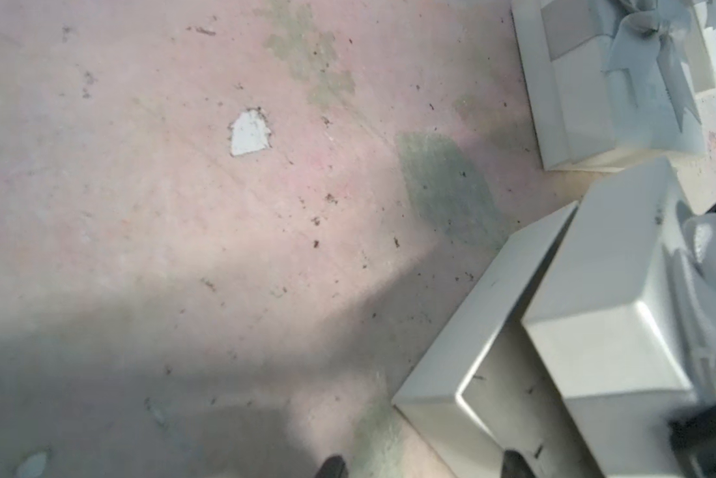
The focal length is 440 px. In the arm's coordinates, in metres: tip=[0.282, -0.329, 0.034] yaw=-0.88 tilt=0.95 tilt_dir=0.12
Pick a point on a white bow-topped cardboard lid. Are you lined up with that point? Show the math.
White bow-topped cardboard lid: at (612, 304)
Spot straight below the gripper: (380, 446)
Gap right in the image: about 0.009 m
Gap up in the image: about 0.028 m
Image right, in the arm's axes = (cos(yaw), sin(yaw)) = (cos(-0.88), sin(-0.88)) = (0.637, -0.771)
Image up, in the arm's axes = (-sin(yaw), cos(yaw)) = (0.771, 0.637)
Move = gap right * image right + gap up * image up = 0.009 * (0.637, -0.771) + 0.028 * (0.771, 0.637) = (0.027, 0.011) m
Goal = tip + move = (0.282, -0.329) + (0.027, 0.011) = (0.309, -0.318) m
Length of the move = sqrt(0.027^2 + 0.011^2) = 0.029 m
Lined up (within 0.02 m)? 0.029 >= 0.02, so no
